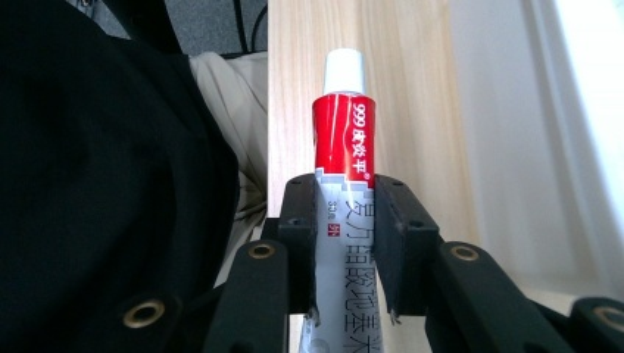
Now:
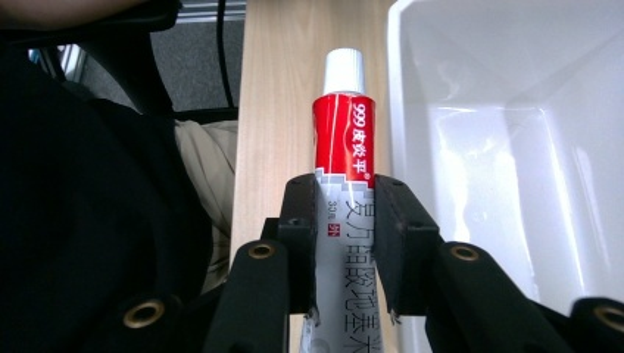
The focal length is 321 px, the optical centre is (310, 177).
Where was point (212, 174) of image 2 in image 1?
[235, 108]
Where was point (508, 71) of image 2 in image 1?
out of view
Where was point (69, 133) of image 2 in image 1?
[64, 45]
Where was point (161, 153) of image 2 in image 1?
[175, 81]
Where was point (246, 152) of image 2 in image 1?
[281, 61]
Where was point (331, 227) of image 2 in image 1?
moved
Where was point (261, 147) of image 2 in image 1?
[299, 55]
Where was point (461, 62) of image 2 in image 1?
out of view
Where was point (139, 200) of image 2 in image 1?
[151, 125]
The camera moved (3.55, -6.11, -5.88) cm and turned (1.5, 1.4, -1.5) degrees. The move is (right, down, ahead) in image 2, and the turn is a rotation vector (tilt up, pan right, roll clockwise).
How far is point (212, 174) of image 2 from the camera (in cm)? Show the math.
In image 1: (235, 108)
Lens distortion: small
Corrected for the turn = (235, 108) rotated by (-1.5, -1.4, 1.5) degrees = (229, 114)
Shift in y = 114 - 174 = -60 px
Pixels from centre = 114 - 177 = -63 px
Depth = (focal length × move down - pixels from centre × move ahead) / shift = (321 × (-6.11) - (-63) × (-5.88)) / (-60) = (-1961.31 - 370.44) / (-60) = -2331.75 / (-60) = 38.9 cm
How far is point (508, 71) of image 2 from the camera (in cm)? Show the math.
In image 1: out of view, so can't triangulate
Depth by eye ≈ 25.8 cm
